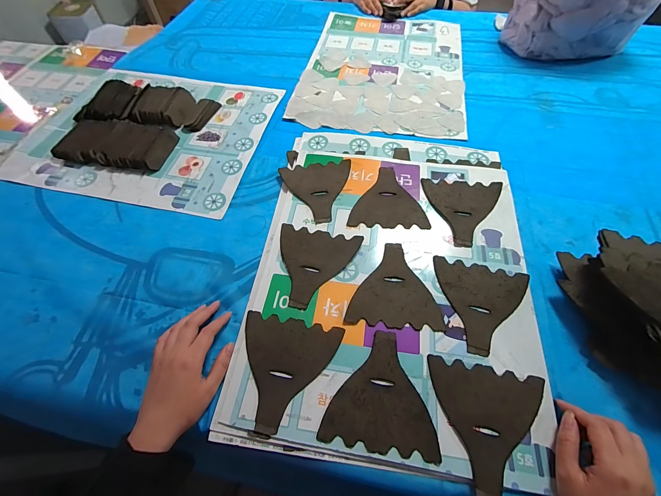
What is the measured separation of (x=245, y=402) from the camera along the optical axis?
0.354m

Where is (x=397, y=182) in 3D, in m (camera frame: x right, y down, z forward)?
(0.118, -0.116, 0.528)

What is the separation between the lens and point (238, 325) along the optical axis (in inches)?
16.25

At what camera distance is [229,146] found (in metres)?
0.594

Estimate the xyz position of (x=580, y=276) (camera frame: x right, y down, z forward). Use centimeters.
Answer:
(34.2, 3.9, 40.7)

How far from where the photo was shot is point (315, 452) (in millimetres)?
331

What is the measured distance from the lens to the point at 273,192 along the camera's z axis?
0.536m

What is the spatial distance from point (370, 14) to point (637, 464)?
3.631 ft

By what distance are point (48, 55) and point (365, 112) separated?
0.854 m

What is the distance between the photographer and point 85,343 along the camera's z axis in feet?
1.300

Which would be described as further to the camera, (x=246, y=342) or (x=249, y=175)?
(x=249, y=175)

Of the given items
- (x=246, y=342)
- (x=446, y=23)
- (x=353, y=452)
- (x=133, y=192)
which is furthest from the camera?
(x=446, y=23)

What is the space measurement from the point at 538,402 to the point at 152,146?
0.728 metres

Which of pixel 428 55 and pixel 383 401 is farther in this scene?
pixel 428 55

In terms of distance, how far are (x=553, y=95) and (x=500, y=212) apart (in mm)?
396

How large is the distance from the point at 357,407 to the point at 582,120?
718 millimetres

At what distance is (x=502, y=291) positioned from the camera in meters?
0.421

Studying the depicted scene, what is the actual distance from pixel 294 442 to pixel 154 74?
0.853 m

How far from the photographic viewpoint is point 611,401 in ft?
1.173

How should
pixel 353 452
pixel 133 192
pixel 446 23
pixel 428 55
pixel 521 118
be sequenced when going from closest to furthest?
pixel 353 452 < pixel 133 192 < pixel 521 118 < pixel 428 55 < pixel 446 23

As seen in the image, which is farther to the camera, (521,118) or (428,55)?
(428,55)

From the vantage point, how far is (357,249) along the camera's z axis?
0.457 metres

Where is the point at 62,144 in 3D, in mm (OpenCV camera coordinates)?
(-516, -199, 572)
